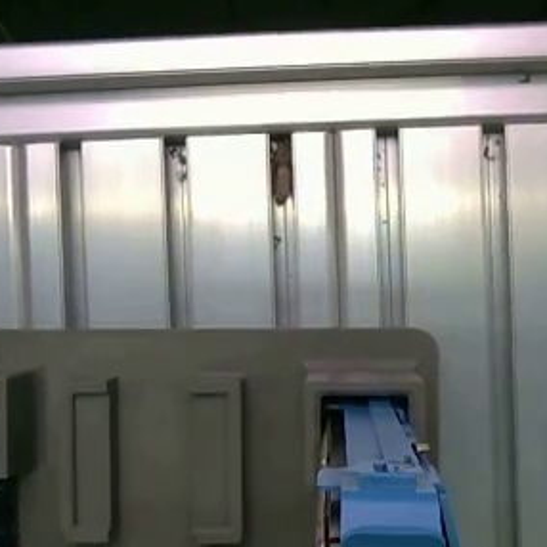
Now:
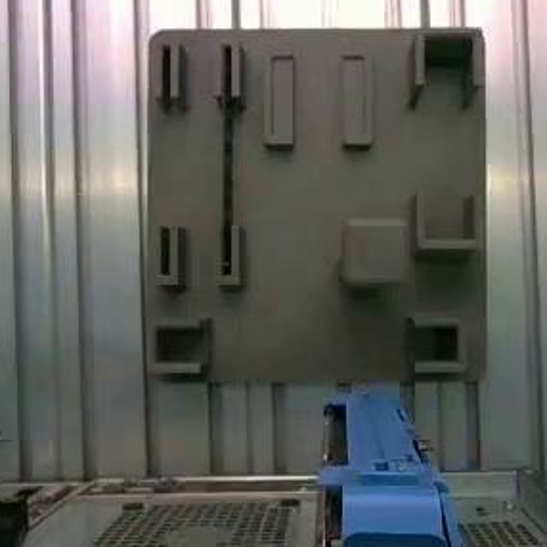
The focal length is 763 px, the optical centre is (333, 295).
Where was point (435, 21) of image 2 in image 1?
[355, 307]
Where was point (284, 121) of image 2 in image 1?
[94, 502]
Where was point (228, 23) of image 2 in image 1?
[14, 311]
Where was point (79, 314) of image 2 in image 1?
out of view
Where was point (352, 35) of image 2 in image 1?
[214, 340]
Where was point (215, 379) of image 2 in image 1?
out of view
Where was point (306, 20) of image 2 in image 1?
[142, 305]
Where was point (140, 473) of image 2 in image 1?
out of view
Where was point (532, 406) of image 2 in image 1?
out of view
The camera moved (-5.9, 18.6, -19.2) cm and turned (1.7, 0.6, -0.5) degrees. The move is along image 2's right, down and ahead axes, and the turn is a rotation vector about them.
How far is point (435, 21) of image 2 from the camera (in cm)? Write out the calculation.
Match in image 1: (355, 307)
Lens distortion: small
Corrected for the turn = (355, 307) rotated by (-1.7, -0.6, 0.5) degrees = (347, 330)
Parallax in y = 330 - 21 = 309 px
Pixels from centre = 330 - 295 = 35 px
Depth = (focal length × move down - pixels from centre × move ahead) / parallax = (763 × 18.6 - 35 × (-19.2)) / 309 = (14191.8 - (-672)) / 309 = 14863.8 / 309 = 48.1 cm
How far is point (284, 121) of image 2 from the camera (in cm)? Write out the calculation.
Match in image 1: (94, 502)
Lens distortion: small
Corrected for the turn = (94, 502) rotated by (-1.7, -0.6, 0.5) degrees = (81, 525)
Parallax in y = 525 - 121 = 404 px
Pixels from centre = 525 - 295 = 230 px
Depth = (focal length × move down - pixels from centre × move ahead) / parallax = (763 × 18.6 - 230 × (-19.2)) / 404 = (14191.8 - (-4416)) / 404 = 18607.8 / 404 = 46.1 cm
